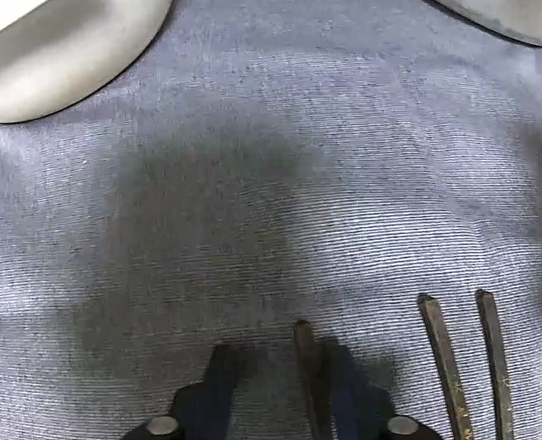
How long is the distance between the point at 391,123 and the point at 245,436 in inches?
5.79

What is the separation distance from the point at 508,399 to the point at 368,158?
0.391 feet

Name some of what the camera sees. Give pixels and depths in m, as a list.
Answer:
- grey-blue ribbed cloth (278, 138): 0.161 m

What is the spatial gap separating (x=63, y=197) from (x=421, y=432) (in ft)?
0.54

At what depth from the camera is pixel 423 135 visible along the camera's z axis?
0.16 meters

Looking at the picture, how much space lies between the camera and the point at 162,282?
136 millimetres

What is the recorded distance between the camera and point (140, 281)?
136mm

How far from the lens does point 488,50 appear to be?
0.628ft

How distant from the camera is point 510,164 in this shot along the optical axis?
156mm

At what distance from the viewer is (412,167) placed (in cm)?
15.5

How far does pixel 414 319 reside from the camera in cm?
12.9

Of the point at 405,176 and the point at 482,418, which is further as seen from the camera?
the point at 405,176

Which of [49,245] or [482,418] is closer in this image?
[482,418]

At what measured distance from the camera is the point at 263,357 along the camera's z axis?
0.409 feet

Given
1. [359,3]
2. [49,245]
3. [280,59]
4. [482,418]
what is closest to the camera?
[482,418]

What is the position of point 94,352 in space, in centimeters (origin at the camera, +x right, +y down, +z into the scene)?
(-6.9, 5.0, 12.5)

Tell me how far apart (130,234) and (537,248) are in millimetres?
181

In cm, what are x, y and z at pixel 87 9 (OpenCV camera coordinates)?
(-8.5, -10.1, 13.7)
